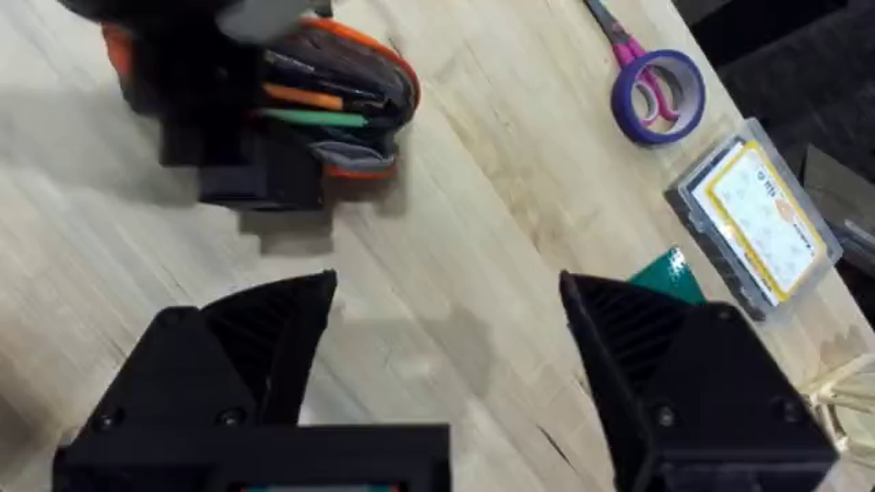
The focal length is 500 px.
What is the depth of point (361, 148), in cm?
40.7
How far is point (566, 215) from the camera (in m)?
0.515
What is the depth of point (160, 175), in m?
0.407
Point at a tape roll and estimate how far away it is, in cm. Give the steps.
Pixel: (673, 66)
Opposite edges: (611, 103), (704, 91)
Size in pixels = sqrt((704 - 611)^2 + (103 - 91)^2) = 94 px
True size ≈ 10.4 cm
Depth = focal length * true size / size in pixels = 500 * 10.4 / 94 = 55.3 cm
